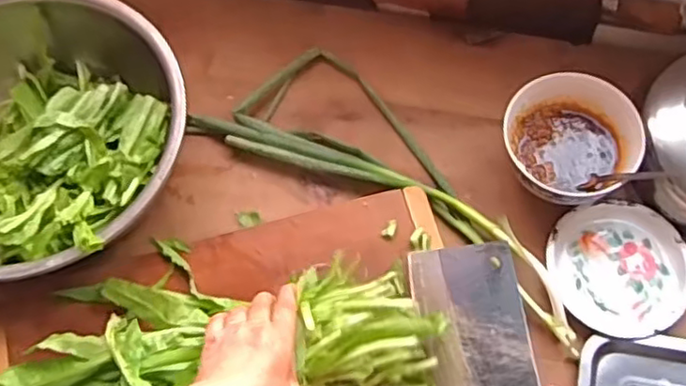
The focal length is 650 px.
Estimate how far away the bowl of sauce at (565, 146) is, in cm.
67.8
